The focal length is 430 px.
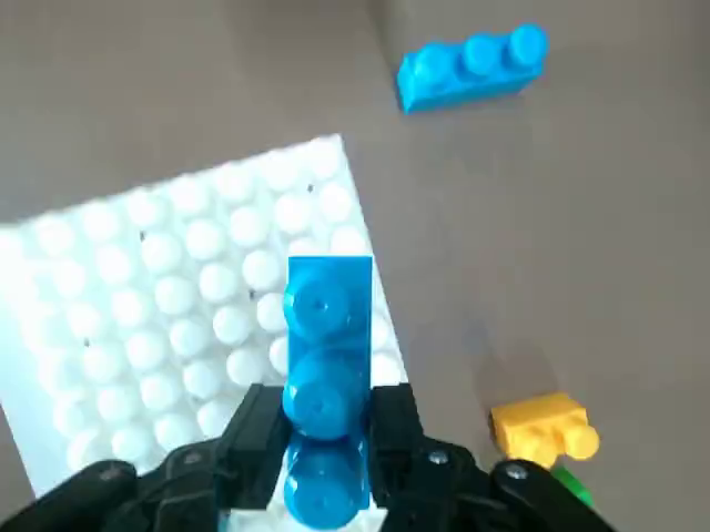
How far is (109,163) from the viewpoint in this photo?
12.54 inches

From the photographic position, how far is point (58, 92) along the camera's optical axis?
1.030 ft

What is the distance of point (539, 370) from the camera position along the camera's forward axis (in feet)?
1.168

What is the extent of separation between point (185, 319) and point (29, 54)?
22.6cm

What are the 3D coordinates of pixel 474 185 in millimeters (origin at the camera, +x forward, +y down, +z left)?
(340, -67, -92)

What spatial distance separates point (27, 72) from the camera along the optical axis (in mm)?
312

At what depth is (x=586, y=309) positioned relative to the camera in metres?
0.354

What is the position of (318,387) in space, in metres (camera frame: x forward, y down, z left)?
(0.120, 0.033, 0.011)

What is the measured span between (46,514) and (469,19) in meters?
0.376

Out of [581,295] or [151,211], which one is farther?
[581,295]

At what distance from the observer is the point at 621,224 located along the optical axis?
350 mm

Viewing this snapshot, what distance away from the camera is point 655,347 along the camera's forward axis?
36.1cm

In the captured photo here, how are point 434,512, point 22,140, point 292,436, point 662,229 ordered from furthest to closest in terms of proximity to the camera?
point 662,229 > point 22,140 > point 292,436 > point 434,512

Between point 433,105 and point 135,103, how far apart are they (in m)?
0.223

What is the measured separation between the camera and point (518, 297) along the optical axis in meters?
0.350

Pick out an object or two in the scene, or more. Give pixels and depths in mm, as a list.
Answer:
- blue block (327, 355): 132 mm
- white baseplate (168, 288): 297 mm

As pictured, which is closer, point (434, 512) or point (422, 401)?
point (434, 512)

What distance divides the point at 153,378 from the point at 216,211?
0.126 metres
